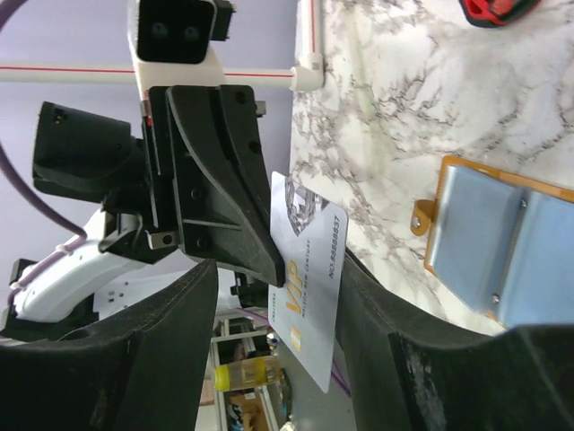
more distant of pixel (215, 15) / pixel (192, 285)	Pixel (215, 15)
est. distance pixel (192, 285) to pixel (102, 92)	64.8 cm
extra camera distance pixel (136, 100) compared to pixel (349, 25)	21.0 cm
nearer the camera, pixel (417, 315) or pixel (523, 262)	Pixel (417, 315)
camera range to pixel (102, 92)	62.5 cm
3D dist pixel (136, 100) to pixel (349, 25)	41.4 cm
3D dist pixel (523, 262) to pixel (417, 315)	18.0 cm
